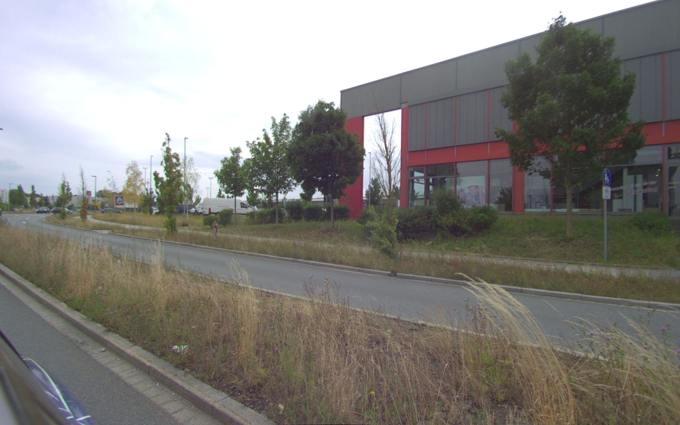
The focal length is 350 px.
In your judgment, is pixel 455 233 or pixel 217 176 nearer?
pixel 455 233

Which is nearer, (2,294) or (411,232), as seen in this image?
(2,294)

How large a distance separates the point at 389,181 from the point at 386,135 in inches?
60.1

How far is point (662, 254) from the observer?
1174 cm

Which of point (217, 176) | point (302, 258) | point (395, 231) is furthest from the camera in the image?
point (217, 176)

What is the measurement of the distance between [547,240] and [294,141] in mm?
13639

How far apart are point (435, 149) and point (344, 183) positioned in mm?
8737

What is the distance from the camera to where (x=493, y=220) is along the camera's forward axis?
17390 mm

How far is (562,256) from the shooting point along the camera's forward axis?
43.8 ft

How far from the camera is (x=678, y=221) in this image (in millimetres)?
15924

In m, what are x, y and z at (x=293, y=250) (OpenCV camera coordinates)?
(-1.54, 1.44, 13.25)

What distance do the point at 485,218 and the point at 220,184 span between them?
67.5ft

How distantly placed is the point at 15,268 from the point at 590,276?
13979mm

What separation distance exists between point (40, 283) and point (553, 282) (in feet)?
36.1

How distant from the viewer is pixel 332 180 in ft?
70.9

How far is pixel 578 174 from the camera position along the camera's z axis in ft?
48.1

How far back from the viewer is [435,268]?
1016 cm

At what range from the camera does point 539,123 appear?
1353 cm

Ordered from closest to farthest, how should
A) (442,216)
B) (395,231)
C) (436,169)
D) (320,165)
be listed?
(395,231), (442,216), (320,165), (436,169)

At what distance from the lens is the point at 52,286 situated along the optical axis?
639 centimetres

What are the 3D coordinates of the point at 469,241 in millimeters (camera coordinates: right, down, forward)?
(6205, 1359, 16324)

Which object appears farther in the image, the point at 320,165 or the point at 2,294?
the point at 320,165

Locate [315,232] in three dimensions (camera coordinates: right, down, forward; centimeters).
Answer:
(-121, 130, 2263)
